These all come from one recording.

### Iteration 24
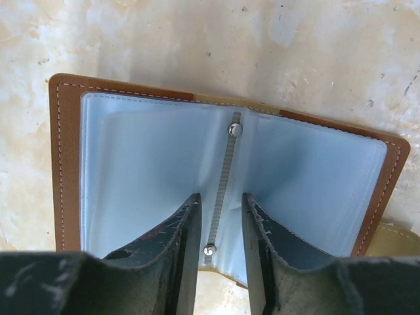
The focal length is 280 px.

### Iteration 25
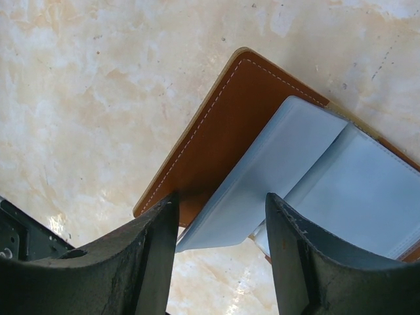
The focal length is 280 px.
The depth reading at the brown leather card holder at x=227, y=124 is 12.1 centimetres.
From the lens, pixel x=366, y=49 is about 14.3 centimetres away.
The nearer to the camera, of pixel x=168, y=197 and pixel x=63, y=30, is pixel x=168, y=197.
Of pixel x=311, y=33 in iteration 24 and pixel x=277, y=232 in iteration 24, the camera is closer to pixel x=277, y=232 in iteration 24.
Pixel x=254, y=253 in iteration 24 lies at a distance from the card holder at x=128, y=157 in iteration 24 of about 7.5 centimetres.
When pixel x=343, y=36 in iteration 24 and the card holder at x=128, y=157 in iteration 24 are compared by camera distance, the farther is the card holder at x=128, y=157 in iteration 24.
